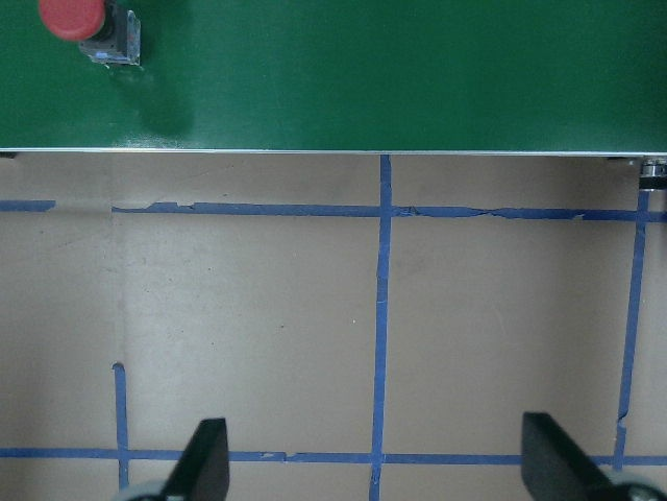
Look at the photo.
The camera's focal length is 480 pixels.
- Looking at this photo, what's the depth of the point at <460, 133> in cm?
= 36.3
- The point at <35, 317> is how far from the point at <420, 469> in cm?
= 39.4
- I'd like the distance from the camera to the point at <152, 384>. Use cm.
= 46.1
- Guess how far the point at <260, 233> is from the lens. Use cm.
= 44.5
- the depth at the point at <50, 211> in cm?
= 44.1
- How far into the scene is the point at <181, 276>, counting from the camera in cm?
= 44.9
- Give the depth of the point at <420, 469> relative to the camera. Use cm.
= 47.3
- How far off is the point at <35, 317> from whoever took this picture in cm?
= 45.3
